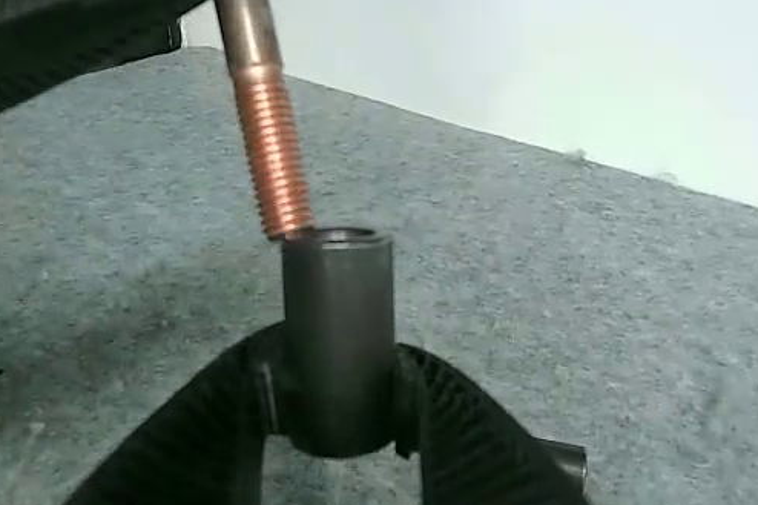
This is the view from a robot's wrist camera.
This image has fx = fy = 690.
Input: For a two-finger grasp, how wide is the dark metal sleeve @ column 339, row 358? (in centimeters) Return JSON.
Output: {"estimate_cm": 1.8}
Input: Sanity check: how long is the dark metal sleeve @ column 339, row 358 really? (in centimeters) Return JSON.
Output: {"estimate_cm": 3.7}
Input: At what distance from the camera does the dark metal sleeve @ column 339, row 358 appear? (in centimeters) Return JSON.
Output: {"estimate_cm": 11.1}
